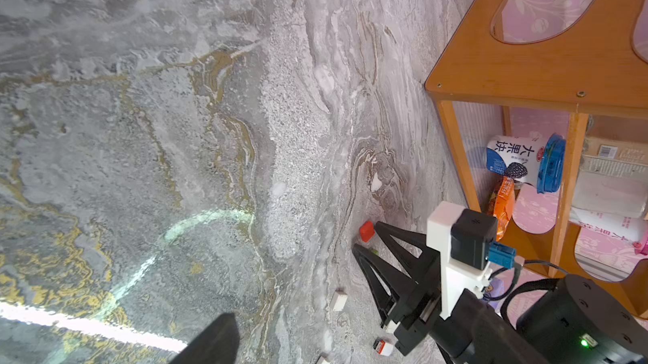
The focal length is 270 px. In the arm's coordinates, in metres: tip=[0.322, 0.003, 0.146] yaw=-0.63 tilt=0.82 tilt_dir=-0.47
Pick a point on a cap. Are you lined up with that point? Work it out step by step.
Cap: at (366, 231)
Spot straight below the gripper: (211, 201)
Error right in the picture: about 0.152 m
Error up in the picture: about -0.088 m
Picture right, in the arm's axes = (cos(yaw), sin(yaw)) = (cos(-0.63), sin(-0.63)) = (0.808, -0.589)
Picture up, in the arm's axes = (-sin(yaw), cos(yaw)) = (0.589, 0.808)
Move = error right * picture right + error up * picture up = 0.152 * (0.808, -0.589) + (-0.088) * (0.589, 0.808) = (0.071, -0.161) m
Goal = tip + move = (0.322, 0.003) + (0.071, -0.161) = (0.393, -0.158) m
Length of the move = sqrt(0.071^2 + (-0.161)^2) = 0.176 m
Lined up (within 0.02 m)? 0.176 >= 0.02, so no
